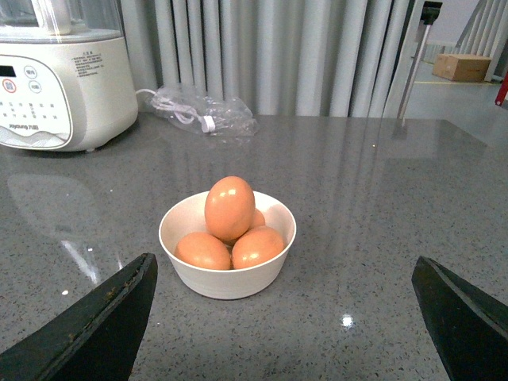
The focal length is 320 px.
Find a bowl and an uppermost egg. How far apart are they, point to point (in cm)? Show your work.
Bowl: at (184, 218), depth ≈ 30.1 cm
Uppermost egg: at (230, 204), depth ≈ 26.2 cm
Difference across the image ≈ 4.9 cm
Depth difference = 30.1 - 26.2 = 3.9 cm
Straight-line distance = sqrt(difference across the image^2 + depth difference^2) = sqrt(4.9^2 + 3.9^2) = 6.3 cm
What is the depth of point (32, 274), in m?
0.285
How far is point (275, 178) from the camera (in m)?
0.456
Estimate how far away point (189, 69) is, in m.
0.672
